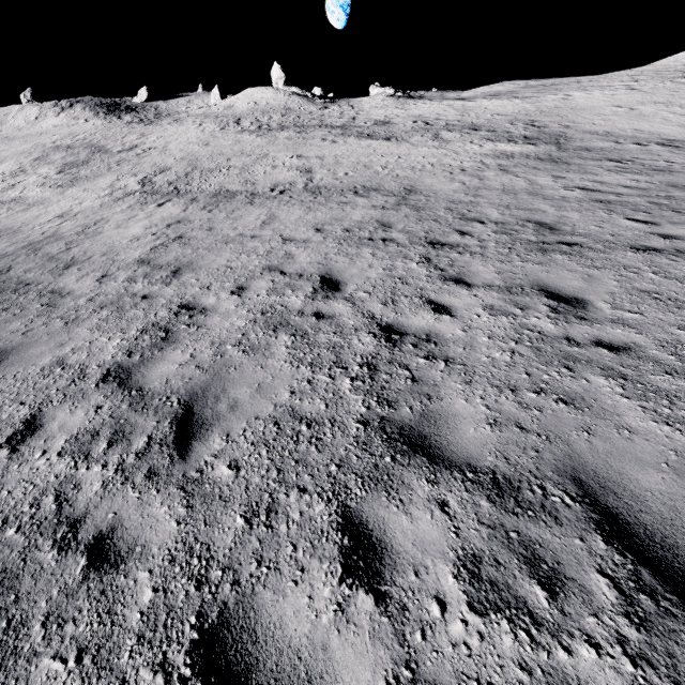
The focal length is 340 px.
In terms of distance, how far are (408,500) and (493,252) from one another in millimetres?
6402

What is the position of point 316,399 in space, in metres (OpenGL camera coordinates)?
(-0.31, -0.67, -4.02)

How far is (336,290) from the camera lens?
6.68 metres

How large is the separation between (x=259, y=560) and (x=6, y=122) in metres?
79.3

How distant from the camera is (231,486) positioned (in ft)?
10.1

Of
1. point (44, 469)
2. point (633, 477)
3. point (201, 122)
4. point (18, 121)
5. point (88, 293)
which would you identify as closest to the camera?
point (633, 477)

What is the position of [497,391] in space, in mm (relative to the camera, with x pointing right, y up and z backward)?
(1753, -552, -3883)

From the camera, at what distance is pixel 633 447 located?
308 centimetres

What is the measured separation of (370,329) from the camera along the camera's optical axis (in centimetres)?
536

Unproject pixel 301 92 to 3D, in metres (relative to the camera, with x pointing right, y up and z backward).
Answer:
(-5.35, 32.45, -44.47)

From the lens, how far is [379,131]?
2539cm

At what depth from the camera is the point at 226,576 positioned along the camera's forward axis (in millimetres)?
2447

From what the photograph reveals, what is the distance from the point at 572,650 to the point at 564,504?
98cm

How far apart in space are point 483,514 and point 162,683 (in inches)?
92.2

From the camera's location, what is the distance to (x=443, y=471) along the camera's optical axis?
9.98 feet

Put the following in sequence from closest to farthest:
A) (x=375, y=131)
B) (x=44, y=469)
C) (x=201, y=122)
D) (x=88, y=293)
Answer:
(x=44, y=469) → (x=88, y=293) → (x=375, y=131) → (x=201, y=122)

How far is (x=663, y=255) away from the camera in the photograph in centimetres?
659

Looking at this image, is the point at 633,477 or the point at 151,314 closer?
the point at 633,477

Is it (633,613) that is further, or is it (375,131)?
(375,131)

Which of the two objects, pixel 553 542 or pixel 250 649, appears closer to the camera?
pixel 250 649

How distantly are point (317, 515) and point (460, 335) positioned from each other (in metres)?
3.28

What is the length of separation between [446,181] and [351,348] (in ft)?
39.3

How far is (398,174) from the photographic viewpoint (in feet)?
51.6
